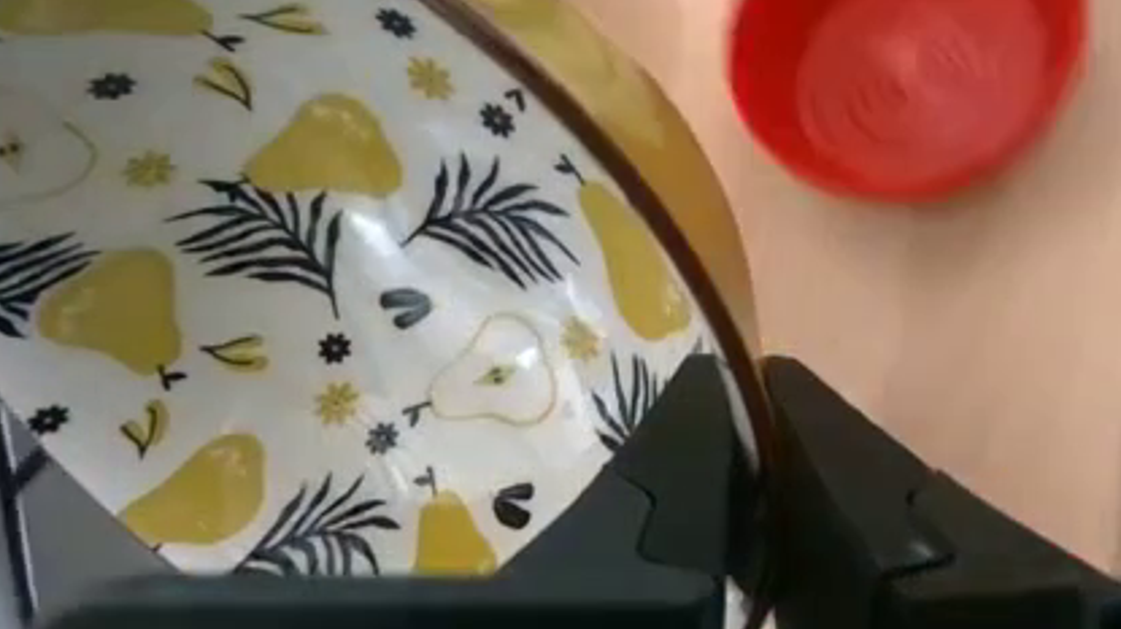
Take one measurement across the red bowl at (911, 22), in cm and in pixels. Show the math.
Real span ≈ 12.1 cm
Edges: (733, 32), (1084, 32)
Span in pixels = 1084 − 733 = 351 px
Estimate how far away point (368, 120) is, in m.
0.14
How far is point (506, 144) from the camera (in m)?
0.14
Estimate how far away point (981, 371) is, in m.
0.32
